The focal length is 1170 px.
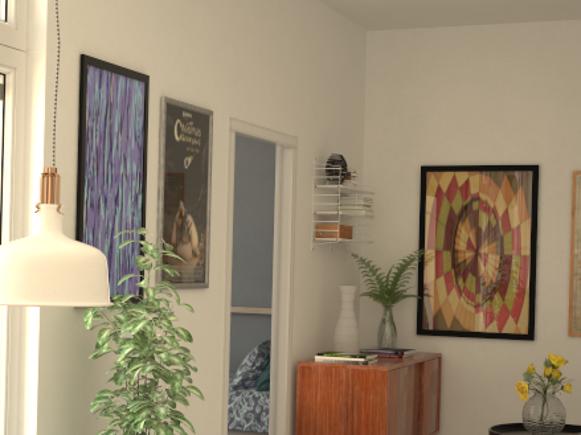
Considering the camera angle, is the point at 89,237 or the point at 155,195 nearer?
the point at 89,237

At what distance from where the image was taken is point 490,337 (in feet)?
25.2

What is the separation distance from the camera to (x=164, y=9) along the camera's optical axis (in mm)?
5303

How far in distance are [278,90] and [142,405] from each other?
2.72 metres

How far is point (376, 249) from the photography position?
8.01 metres

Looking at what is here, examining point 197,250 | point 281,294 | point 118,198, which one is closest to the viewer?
point 118,198

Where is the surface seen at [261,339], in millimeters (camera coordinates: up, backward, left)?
(-863, -8281, 207)

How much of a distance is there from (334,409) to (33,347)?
2.71 meters

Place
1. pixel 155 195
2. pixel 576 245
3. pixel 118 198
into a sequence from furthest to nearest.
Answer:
pixel 576 245 > pixel 155 195 > pixel 118 198

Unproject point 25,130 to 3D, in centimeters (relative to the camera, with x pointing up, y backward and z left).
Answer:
(33, -442, 100)

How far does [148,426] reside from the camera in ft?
14.4

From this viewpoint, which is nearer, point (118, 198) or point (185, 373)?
point (185, 373)

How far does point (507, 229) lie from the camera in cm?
768

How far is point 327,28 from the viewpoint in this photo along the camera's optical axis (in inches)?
289

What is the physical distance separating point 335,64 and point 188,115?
86.2 inches

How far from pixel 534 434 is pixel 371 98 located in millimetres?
2626

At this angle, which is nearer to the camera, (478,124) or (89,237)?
(89,237)

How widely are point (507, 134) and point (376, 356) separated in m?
1.84

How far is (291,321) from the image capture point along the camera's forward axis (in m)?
6.80

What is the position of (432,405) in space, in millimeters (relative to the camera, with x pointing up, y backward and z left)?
(-1215, -7572, -914)

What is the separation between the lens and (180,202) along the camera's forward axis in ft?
17.8

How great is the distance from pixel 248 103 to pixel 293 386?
1.74 metres

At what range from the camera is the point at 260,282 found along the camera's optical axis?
8304mm
